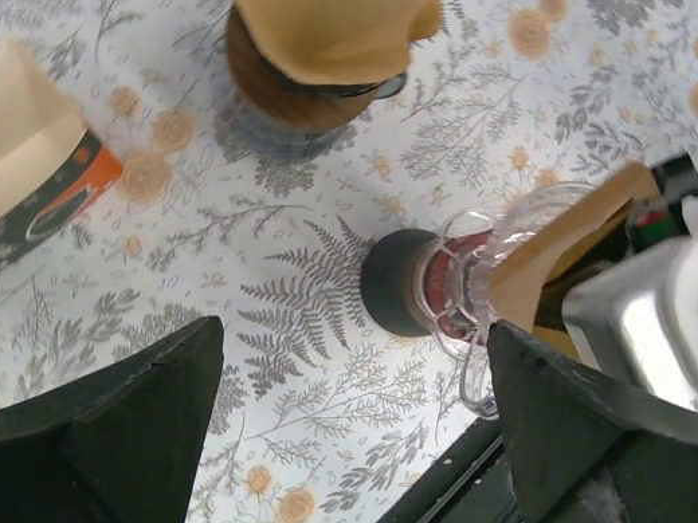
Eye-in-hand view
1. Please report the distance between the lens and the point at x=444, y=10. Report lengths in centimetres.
~46.0 cm
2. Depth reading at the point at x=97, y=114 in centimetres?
~38.0 cm
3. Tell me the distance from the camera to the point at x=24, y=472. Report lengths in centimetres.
~6.2 cm
